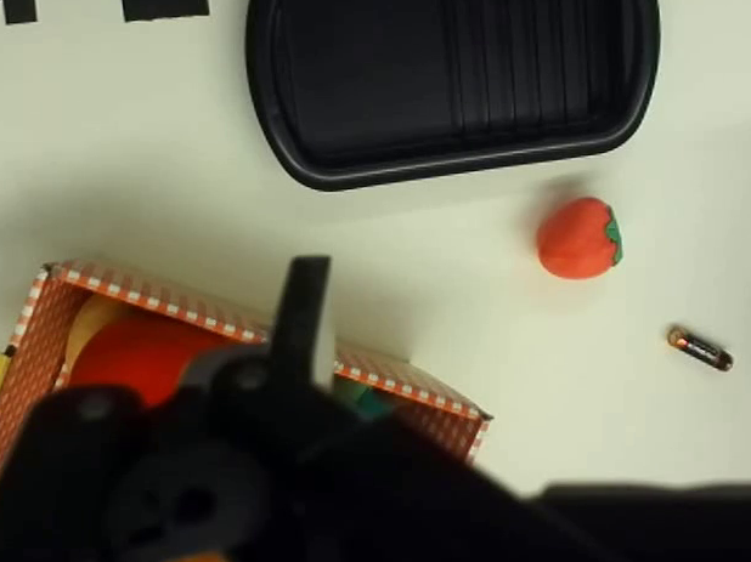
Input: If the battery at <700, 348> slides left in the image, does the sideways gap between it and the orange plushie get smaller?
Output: yes
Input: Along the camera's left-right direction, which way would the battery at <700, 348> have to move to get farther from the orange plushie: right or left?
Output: right
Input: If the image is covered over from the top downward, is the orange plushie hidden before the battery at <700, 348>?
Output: yes
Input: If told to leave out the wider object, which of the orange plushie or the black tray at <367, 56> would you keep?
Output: the orange plushie
